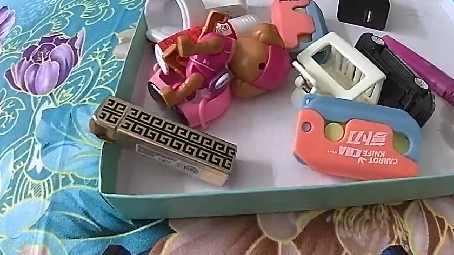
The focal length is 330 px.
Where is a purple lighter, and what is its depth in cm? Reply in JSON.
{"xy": [427, 71], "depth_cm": 21.3}
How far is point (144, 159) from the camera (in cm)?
19.4
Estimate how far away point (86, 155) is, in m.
0.20
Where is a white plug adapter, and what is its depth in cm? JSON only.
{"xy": [340, 68], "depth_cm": 20.2}
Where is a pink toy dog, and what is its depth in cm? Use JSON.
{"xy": [222, 62], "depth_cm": 19.0}
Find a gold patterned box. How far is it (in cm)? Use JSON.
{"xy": [162, 139], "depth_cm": 16.7}
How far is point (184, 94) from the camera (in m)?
0.19
